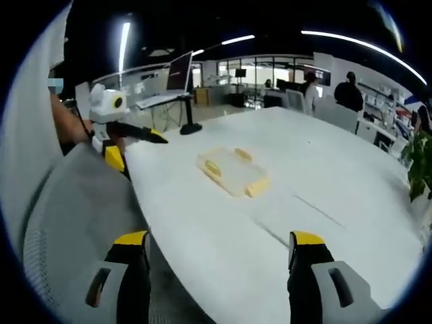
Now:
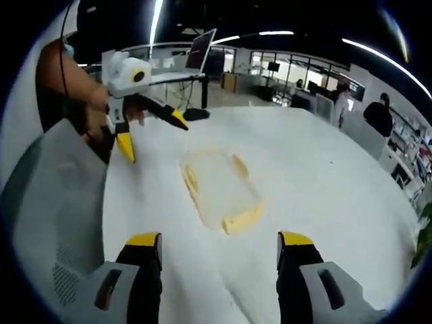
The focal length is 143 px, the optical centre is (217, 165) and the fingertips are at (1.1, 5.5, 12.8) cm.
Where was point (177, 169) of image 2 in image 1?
[194, 167]
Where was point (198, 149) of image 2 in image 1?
[206, 152]
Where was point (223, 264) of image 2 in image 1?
[253, 214]
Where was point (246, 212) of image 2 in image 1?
[260, 182]
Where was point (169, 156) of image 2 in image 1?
[185, 160]
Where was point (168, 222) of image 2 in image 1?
[203, 200]
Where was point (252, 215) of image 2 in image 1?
[264, 183]
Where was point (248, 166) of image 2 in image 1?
[251, 154]
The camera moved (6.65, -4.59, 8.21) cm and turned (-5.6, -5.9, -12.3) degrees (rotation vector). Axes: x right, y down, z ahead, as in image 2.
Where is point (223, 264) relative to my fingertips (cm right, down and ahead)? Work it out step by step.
Match in image 1: (253, 214)
Lens distortion: too large to triangulate
Depth by eye ≈ 14.9 cm
Right of the camera ≈ 0.8 cm
Down from the camera ≈ 12.5 cm
From the fingertips = (right, down, depth) - fingertips = (0.8, 12.5, 14.9) - (1.1, 5.5, 12.8) = (-0.3, 7.0, 2.1) cm
Is that point where the fingertips would close? no
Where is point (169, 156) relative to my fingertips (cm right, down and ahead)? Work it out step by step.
Match in image 1: (185, 160)
Lens distortion: small
With the camera's turn undone = (185, 160) rotated by (5.6, 5.9, 12.3) degrees = (203, 141)
Parallax in x = 203 - 169 = 34 px
Pixels from centre = 203 - 217 = -14 px
Depth = (focal length × move right - pixels from centre × move ahead) / parallax = (143 × 6.65 - (-14) × 8.21) / 34 = (950.95 - (-114.94)) / 34 = 1065.89 / 34 = 31.3 cm
Right of the camera ≈ -10.8 cm
Down from the camera ≈ -2.1 cm
From the fingertips = (right, down, depth) - fingertips = (-10.8, -2.1, 31.3) - (1.1, 5.5, 12.8) = (-11.9, -7.6, 18.5) cm
Is that point where the fingertips would close? no
